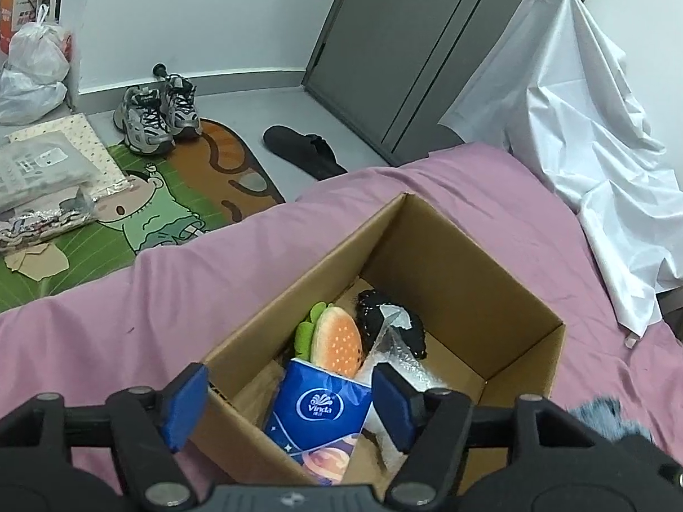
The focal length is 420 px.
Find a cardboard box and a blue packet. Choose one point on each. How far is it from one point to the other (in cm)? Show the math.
Cardboard box: at (493, 341), depth ≈ 27.9 cm
Blue packet: at (318, 415), depth ≈ 20.9 cm
Difference across the image ≈ 13.6 cm
Depth difference = 27.9 - 20.9 = 7.0 cm
Distance = √(difference across the image² + depth difference²) = √(13.6² + 7.0²) = 15.3 cm
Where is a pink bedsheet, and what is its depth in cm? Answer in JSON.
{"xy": [127, 328], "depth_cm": 23.4}
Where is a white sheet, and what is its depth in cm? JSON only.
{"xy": [550, 97], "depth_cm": 56.8}
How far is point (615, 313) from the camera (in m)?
0.443
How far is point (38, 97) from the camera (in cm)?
89.4
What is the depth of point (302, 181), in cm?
113.7
